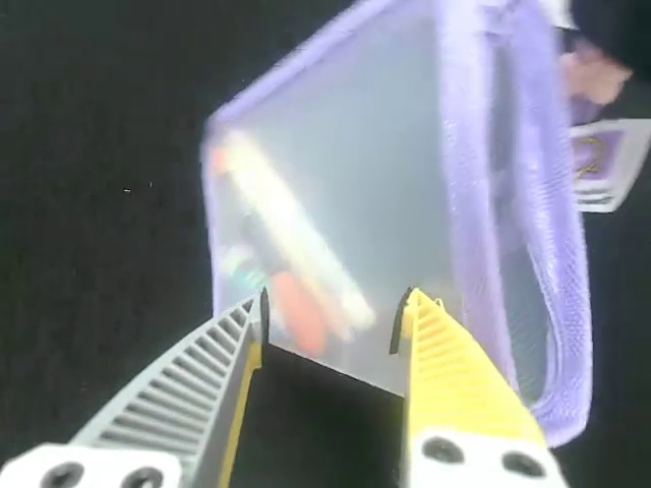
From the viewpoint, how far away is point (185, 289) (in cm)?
30.3

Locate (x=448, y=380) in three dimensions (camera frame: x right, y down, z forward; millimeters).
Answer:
(29, 31, 99)

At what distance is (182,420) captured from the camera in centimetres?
8.8

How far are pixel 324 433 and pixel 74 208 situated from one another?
216mm

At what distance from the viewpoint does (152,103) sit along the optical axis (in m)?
0.352

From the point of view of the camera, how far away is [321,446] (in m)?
0.285

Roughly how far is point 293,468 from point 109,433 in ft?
0.714

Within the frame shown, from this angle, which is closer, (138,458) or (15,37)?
(138,458)

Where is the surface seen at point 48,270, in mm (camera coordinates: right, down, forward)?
(-164, 20, 285)

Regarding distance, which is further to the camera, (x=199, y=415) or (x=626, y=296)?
(x=626, y=296)

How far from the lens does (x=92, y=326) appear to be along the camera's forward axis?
0.279 meters

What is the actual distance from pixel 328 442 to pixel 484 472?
0.232 m

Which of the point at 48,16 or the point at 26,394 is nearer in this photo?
the point at 26,394

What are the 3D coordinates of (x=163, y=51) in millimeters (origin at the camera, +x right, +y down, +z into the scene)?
(-122, -150, 374)

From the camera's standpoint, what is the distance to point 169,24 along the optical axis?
15.22 inches

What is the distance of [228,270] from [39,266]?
114 mm

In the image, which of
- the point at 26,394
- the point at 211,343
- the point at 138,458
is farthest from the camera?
the point at 26,394

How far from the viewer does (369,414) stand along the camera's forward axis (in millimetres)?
301

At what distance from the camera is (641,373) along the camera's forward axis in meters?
0.361

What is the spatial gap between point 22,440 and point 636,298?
0.453 m

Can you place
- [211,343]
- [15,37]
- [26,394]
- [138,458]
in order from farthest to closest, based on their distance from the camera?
1. [15,37]
2. [26,394]
3. [211,343]
4. [138,458]

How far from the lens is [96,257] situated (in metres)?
0.296

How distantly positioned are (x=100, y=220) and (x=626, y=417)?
1.314 feet
